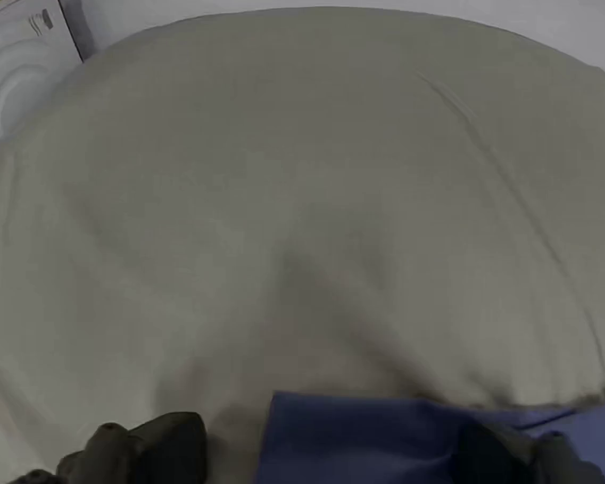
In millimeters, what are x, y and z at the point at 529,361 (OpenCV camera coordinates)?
(97, 49, 97)

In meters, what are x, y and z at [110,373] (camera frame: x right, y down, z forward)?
(-0.093, 0.057, 0.116)

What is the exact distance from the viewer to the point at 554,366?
0.093m

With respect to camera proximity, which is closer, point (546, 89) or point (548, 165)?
point (548, 165)

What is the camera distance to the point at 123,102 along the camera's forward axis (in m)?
0.314

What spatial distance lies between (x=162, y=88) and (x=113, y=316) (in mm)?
292

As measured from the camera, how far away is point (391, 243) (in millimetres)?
141

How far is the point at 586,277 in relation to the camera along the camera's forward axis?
11.7 centimetres

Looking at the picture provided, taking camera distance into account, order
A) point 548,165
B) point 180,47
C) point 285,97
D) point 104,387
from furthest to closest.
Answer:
point 180,47 > point 285,97 > point 548,165 > point 104,387

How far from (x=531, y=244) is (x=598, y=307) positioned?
5.3cm

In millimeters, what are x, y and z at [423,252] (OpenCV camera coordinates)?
(57, 4, 136)

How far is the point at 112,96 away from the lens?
0.343 meters

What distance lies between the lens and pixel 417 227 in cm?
14.6

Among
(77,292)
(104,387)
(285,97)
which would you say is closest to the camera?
(104,387)

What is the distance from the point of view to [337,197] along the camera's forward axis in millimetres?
163

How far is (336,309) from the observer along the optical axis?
123 millimetres

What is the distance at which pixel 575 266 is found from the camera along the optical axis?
0.122 m

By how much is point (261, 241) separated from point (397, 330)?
7.7 cm

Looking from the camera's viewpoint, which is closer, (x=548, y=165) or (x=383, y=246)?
(x=383, y=246)

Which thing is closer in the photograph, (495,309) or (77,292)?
(495,309)

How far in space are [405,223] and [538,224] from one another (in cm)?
8.5

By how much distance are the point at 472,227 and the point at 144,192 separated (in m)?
0.202

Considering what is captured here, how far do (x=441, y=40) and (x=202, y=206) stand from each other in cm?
42.4
